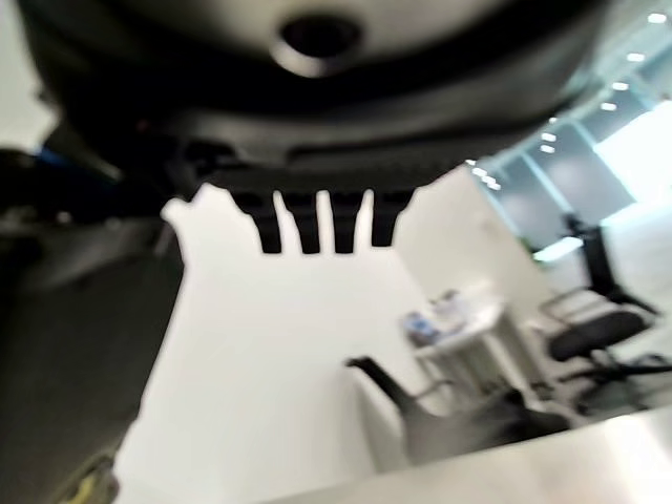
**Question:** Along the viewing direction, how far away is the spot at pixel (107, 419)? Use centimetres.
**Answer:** Approximately 6.8 cm.

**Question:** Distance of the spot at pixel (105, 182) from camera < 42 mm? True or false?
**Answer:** False

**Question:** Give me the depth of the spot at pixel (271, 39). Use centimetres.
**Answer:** I'd estimate 4.2 cm.

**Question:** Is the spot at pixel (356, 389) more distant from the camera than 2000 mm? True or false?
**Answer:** False

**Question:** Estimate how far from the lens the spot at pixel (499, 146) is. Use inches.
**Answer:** It's 2.4 in away.

